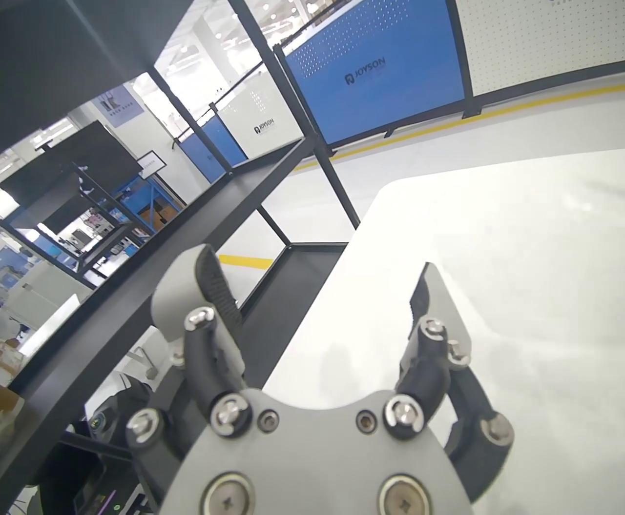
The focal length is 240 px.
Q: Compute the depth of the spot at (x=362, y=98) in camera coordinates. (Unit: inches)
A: about 80.3 in
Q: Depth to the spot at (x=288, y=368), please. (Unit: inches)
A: about 9.9 in
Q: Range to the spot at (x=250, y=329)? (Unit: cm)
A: about 72.6 cm
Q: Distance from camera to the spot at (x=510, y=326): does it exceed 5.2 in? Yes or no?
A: yes
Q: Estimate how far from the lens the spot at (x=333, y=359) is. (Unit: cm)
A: about 23.4 cm
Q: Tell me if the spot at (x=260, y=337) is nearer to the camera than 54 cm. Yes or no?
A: no
